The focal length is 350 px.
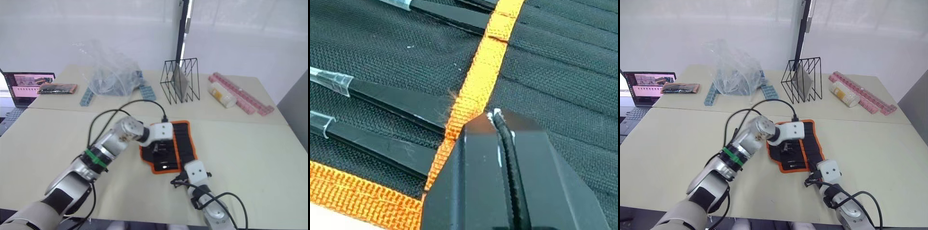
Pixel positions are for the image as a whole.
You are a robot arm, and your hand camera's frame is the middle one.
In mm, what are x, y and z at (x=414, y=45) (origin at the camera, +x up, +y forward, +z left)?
(27, 136, 19)

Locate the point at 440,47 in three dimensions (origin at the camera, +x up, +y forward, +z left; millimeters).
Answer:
(26, 137, 9)

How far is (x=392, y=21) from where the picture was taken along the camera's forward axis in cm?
14.3

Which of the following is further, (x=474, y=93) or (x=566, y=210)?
(x=474, y=93)

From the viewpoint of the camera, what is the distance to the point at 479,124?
3.61 inches

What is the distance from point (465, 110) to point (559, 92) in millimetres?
35

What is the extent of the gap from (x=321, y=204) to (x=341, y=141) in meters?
0.020

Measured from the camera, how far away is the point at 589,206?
64 millimetres

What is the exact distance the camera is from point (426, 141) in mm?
112

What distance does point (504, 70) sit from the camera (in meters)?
0.129

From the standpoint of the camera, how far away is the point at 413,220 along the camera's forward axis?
0.326 feet

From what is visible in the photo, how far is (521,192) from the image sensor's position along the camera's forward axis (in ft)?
0.211

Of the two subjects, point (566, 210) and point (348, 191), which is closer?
point (566, 210)

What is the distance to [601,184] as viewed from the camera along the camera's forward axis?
4.08 inches

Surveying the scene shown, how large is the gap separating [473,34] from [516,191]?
0.091 metres

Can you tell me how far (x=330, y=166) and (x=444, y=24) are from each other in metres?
0.074

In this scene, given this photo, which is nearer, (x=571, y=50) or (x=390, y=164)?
(x=390, y=164)
